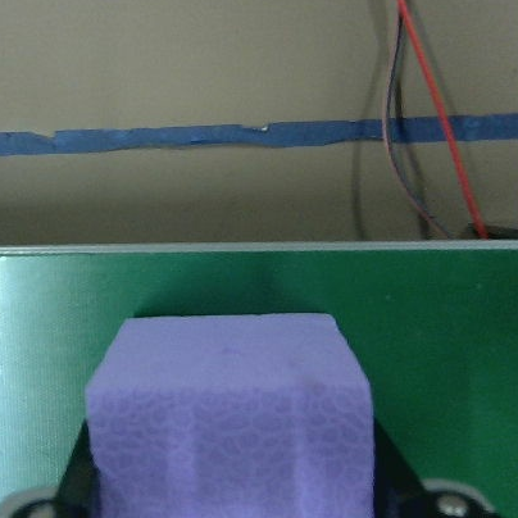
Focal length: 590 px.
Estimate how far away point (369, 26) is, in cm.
23.7
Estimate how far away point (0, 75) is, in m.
0.256
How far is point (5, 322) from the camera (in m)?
0.185
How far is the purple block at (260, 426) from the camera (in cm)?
12.8
